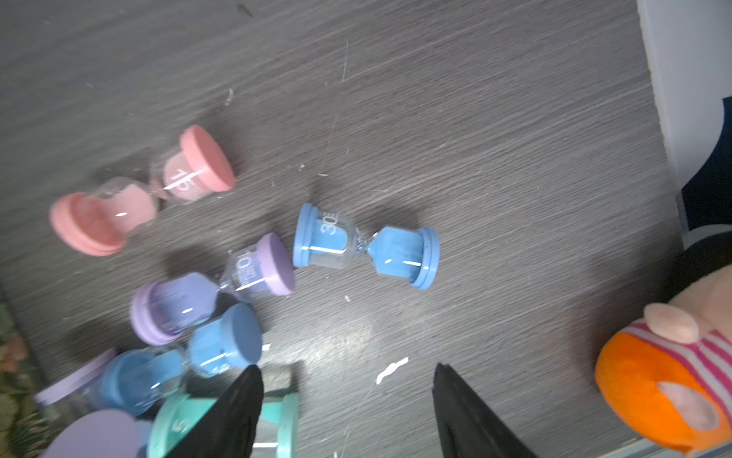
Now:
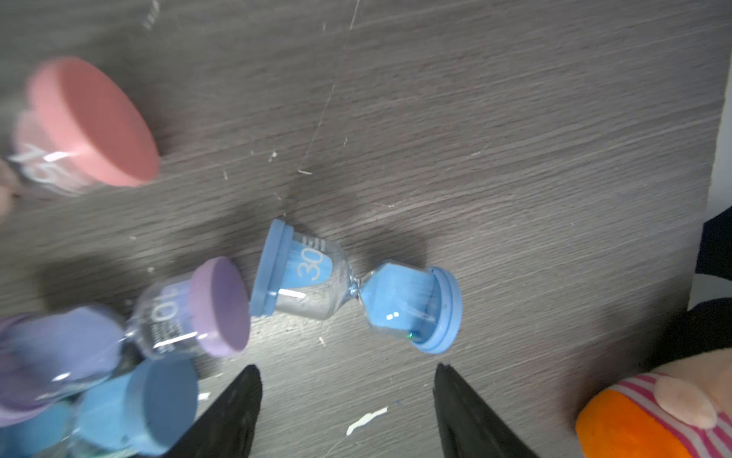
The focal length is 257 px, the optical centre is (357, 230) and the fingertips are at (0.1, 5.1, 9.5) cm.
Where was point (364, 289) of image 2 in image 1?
[368, 246]
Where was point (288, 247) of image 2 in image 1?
[314, 218]
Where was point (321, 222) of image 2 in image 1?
[337, 208]
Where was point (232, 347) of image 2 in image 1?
[287, 287]
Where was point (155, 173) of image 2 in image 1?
[234, 184]
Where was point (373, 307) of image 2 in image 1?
[376, 258]
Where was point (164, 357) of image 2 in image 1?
[244, 296]
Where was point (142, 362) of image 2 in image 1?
[228, 308]
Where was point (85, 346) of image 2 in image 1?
[197, 295]
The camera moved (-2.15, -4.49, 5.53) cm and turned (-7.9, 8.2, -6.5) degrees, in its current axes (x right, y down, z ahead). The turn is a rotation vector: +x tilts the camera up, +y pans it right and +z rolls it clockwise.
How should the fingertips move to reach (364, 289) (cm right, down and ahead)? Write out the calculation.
In image 1: (368, 246)
Lens distortion: small
Without the rotation = (368, 246) rotated by (7.9, -8.2, 6.5) degrees = (331, 210)
Disparity in y = 210 − 289 = -79 px
Pixels from centre = 210 − 230 = -20 px
Depth = (focal length × move down − pixels from centre × move ahead) ÷ disparity = (257 × (-4.49) − (-20) × 5.53) ÷ (-79) = (-1153.93 − (-110.6)) ÷ (-79) = -1043.33 ÷ (-79) = 13.2 cm
Right of the camera = (x − centre x) × depth ÷ focal length = (364 − 357) × 13.2 ÷ 257 = 0.4 cm
Down from the camera = (y − centre y) × depth ÷ focal length = (289 − 230) × 13.2 ÷ 257 = 3.0 cm
From the fingertips = (right, down, depth) − fingertips = (0.4, 3.0, 13.2) − (0.1, 5.1, 9.5) = (0.3, -2.1, 3.7) cm
Between the fingers? no
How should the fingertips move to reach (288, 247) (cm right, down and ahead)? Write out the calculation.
In image 1: (314, 218)
Lens distortion: small
Without the rotation = (314, 218) rotated by (7.9, -8.2, 6.5) degrees = (278, 174)
Disparity in y = 174 − 247 = -73 px
Pixels from centre = 174 − 230 = -56 px
Depth = (focal length × move down − pixels from centre × move ahead) ÷ disparity = (257 × (-4.49) − (-56) × 5.53) ÷ (-73) = (-1153.93 − (-309.68)) ÷ (-73) = -844.25 ÷ (-73) = 11.6 cm
Right of the camera = (x − centre x) × depth ÷ focal length = (288 − 357) × 11.6 ÷ 257 = -3.1 cm
Down from the camera = (y − centre y) × depth ÷ focal length = (247 − 230) × 11.6 ÷ 257 = 0.8 cm
From the fingertips = (right, down, depth) − fingertips = (-3.1, 0.8, 11.6) − (0.1, 5.1, 9.5) = (-3.2, -4.3, 2.1) cm
Between the fingers? no
